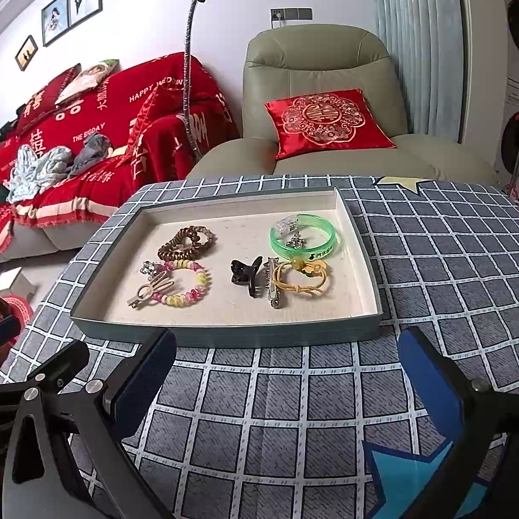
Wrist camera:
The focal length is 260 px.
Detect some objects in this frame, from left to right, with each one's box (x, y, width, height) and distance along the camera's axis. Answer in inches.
shallow rectangular tray: [70, 188, 312, 160]; 9.0 in
red embroidered pillow: [127, 83, 56, 66]; 34.1 in
colorful beaded bracelet: [127, 259, 82, 49]; 9.7 in
silver hair clip: [127, 271, 47, 37]; 10.2 in
brown beaded bracelet: [158, 226, 56, 35]; 12.4 in
green leather armchair: [188, 24, 309, 161]; 39.1 in
black hair claw clip: [231, 256, 32, 42]; 9.8 in
red embroidered pillow: [265, 89, 131, 71]; 33.2 in
silver hair clip: [265, 257, 16, 52]; 9.4 in
green wristband: [270, 213, 66, 48]; 12.5 in

